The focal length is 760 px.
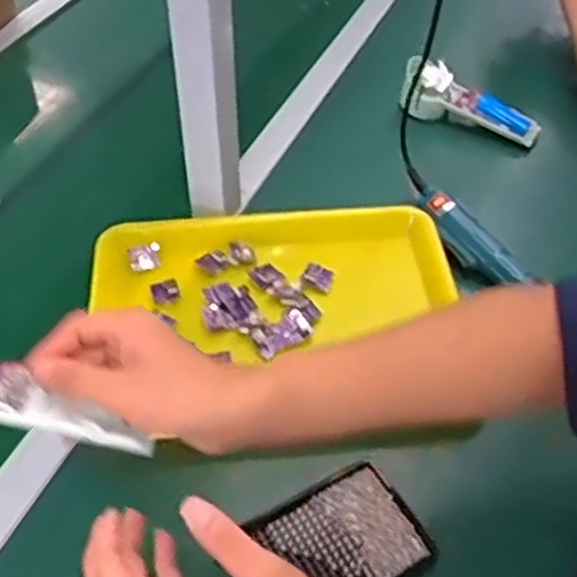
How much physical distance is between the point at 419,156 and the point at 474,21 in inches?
20.31

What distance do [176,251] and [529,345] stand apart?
0.407 meters

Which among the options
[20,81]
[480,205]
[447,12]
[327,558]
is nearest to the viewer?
[327,558]

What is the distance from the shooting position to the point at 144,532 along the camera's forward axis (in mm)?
470

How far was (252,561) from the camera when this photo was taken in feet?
1.324

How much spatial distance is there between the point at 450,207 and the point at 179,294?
0.283 meters

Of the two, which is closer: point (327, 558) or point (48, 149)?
point (327, 558)

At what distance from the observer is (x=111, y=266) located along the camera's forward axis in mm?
732

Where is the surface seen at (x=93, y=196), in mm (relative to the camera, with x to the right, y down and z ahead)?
(-315, -149, 1232)

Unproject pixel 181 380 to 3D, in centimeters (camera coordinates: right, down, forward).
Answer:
(-6.3, 5.4, 44.8)

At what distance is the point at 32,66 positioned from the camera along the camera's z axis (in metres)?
1.094

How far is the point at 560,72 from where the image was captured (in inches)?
37.99

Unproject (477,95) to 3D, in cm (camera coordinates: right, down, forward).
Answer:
(22.6, -23.0, 89.5)

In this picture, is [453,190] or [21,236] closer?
[453,190]

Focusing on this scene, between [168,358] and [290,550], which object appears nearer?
[168,358]

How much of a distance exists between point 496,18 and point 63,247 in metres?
0.843

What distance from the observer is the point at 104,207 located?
124.2 cm

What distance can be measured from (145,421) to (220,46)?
0.346 metres

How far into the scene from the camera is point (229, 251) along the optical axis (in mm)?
750

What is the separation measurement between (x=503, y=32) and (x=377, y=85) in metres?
0.420

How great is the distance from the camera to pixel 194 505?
0.418m

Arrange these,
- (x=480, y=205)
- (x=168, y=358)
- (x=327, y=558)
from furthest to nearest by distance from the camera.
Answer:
(x=480, y=205) > (x=327, y=558) > (x=168, y=358)

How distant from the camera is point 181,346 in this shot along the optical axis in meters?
0.461
